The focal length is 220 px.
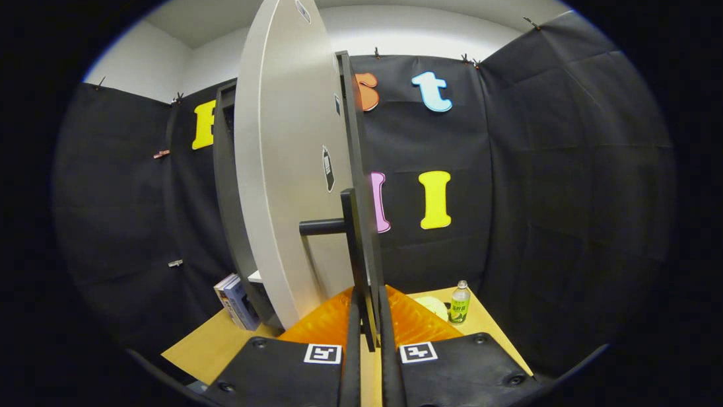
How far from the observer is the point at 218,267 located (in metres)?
0.952

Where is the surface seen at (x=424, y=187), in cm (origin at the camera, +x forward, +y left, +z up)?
(99.5, -30.0, 8.8)

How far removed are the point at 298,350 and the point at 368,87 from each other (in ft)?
3.587

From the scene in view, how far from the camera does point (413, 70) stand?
2.973ft

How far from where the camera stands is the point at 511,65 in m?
0.627

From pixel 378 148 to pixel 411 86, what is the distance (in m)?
0.419

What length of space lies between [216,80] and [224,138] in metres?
0.893

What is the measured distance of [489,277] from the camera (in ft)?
3.416

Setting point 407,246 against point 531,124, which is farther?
point 407,246

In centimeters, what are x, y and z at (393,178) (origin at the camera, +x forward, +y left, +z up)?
(98.1, -14.5, 13.0)

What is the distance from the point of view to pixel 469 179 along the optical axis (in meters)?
0.998

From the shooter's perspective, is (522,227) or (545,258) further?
(522,227)

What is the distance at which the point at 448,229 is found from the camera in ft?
3.385

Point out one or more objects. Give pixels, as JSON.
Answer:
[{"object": "wooden desk", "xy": [216, 350]}, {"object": "pale grey cabinet door", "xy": [290, 170]}]

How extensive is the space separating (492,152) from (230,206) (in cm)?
120.1

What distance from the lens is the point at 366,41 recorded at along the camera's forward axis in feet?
2.927

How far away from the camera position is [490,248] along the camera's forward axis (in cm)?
104.4

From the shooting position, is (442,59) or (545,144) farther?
(442,59)
